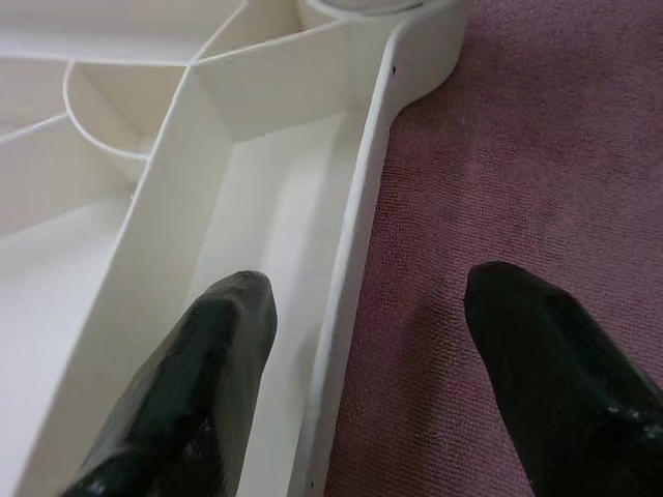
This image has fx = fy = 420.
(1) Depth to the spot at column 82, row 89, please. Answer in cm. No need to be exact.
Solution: roughly 14 cm
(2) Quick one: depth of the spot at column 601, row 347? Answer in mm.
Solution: roughly 62 mm
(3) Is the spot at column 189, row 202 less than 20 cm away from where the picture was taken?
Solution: yes
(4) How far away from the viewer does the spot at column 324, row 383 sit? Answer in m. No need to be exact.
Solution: roughly 0.08 m
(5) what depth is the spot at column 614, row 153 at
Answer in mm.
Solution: roughly 128 mm
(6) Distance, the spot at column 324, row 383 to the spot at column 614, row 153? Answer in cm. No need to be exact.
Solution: roughly 11 cm
